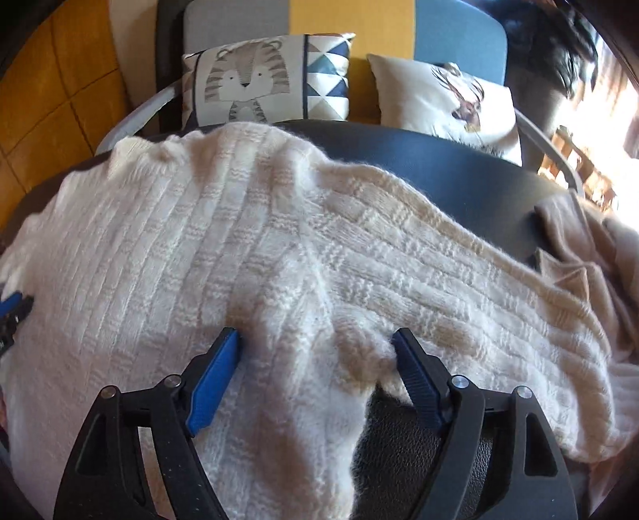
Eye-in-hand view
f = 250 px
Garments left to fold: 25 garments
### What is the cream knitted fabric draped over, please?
A dark padded surface

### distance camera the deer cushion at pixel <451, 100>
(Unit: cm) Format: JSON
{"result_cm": 47.8}

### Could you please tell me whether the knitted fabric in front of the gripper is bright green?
No, it's cream.

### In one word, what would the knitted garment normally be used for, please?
Wearing

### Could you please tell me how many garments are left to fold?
25 garments

